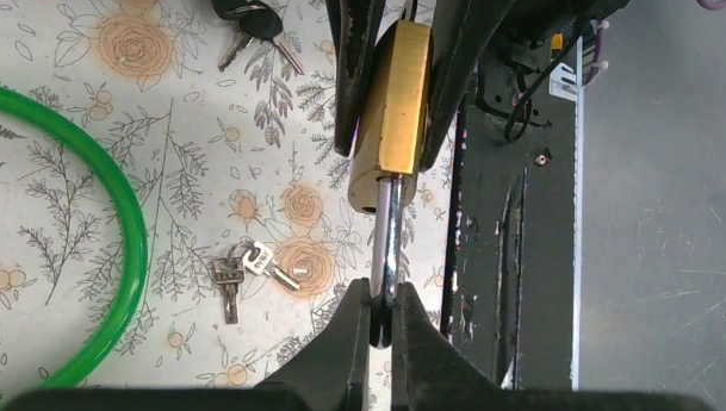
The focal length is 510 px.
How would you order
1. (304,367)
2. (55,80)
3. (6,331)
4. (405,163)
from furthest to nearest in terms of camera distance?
1. (55,80)
2. (6,331)
3. (405,163)
4. (304,367)

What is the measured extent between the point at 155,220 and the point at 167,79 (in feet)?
0.296

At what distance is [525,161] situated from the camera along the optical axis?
1.407 ft

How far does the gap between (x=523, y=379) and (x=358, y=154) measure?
0.321 metres

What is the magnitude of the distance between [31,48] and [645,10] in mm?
560

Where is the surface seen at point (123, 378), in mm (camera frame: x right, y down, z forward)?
(-133, 96, 287)

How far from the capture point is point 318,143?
361mm

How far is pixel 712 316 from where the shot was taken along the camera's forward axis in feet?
1.609

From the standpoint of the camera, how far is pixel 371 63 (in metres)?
0.132

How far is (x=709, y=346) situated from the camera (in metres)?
0.481

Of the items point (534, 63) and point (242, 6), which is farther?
point (534, 63)

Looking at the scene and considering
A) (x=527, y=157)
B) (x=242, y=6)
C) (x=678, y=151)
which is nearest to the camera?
(x=242, y=6)

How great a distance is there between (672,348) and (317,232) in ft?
1.181

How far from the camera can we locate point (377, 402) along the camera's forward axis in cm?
7.3

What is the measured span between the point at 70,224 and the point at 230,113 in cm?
11.5

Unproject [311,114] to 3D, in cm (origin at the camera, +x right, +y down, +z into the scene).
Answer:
(-3.5, -6.3, 36.3)

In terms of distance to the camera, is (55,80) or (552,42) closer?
(55,80)

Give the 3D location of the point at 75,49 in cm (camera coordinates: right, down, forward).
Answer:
(-16.8, -9.1, 31.1)

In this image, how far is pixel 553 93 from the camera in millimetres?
456

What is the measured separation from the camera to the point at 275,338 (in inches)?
12.76

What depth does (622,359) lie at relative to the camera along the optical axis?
0.432 meters

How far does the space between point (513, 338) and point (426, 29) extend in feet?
1.046

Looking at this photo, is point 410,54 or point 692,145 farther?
point 692,145
